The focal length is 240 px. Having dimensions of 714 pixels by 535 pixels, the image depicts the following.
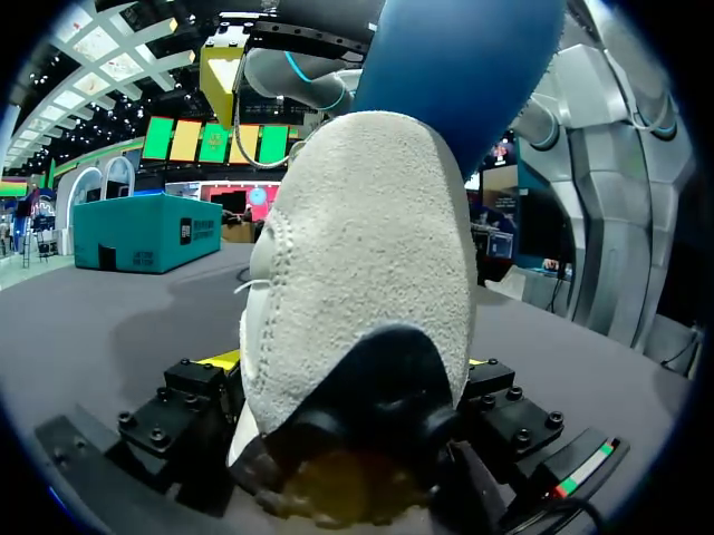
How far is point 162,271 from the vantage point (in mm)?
320

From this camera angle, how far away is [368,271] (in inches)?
2.03

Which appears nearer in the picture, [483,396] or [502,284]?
[483,396]

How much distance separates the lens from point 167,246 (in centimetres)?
33.5

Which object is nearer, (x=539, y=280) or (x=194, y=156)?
(x=539, y=280)

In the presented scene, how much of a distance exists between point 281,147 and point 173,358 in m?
5.22

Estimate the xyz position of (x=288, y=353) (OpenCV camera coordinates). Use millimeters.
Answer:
(-13, 19, 47)

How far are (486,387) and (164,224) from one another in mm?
461

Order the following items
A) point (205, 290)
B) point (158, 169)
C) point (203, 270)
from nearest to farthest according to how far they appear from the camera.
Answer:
1. point (205, 290)
2. point (203, 270)
3. point (158, 169)

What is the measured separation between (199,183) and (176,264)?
16.640ft

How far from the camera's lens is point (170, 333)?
15.4cm

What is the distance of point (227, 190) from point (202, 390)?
5.06m

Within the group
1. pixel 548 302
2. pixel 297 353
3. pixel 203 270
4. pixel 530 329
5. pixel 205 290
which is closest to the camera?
pixel 297 353

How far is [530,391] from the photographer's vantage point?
0.355 feet

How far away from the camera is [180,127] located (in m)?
3.73

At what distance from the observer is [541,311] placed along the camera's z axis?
0.27 metres

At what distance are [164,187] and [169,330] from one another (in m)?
5.75

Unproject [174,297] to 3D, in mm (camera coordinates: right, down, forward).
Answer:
(-219, 38, 236)

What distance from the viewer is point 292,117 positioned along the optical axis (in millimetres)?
4390

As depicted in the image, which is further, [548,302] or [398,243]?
[548,302]

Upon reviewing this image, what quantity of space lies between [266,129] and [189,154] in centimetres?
186.6

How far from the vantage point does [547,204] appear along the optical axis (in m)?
0.85

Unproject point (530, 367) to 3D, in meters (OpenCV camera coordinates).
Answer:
(0.148, 0.082, 0.138)
